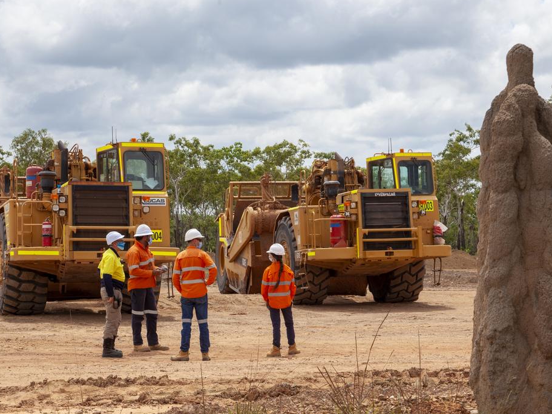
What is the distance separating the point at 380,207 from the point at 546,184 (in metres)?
11.1

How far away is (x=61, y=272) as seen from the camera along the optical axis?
1609cm

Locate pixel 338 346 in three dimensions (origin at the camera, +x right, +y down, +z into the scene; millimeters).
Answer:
(911, 2047, 12680)

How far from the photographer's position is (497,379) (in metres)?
6.29

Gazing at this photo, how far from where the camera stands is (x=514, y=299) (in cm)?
635

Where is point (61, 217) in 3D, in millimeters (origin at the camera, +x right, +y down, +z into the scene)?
(-3969, 196, 16034)

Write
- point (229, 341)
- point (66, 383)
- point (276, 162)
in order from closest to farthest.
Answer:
point (66, 383) < point (229, 341) < point (276, 162)

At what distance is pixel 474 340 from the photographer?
6.57 m

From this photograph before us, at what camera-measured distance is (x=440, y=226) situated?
18009mm

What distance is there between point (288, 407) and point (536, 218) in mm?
2738

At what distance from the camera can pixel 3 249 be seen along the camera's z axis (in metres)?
17.3

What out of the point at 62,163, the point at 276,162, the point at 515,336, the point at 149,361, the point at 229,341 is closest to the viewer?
the point at 515,336

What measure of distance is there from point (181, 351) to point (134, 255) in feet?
5.66

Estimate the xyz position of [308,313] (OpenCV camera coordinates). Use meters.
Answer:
(0.67, 2.17, 17.66)

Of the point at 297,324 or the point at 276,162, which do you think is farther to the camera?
the point at 276,162

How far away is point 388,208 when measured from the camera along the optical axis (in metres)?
17.6

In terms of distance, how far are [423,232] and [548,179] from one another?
11.7m

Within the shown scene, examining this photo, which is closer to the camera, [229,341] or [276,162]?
[229,341]

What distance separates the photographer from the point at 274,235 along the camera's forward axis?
66.0ft

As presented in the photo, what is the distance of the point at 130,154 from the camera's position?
55.2 feet

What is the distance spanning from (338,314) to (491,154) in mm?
11131

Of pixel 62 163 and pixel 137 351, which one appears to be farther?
pixel 62 163

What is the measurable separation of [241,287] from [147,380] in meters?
12.7
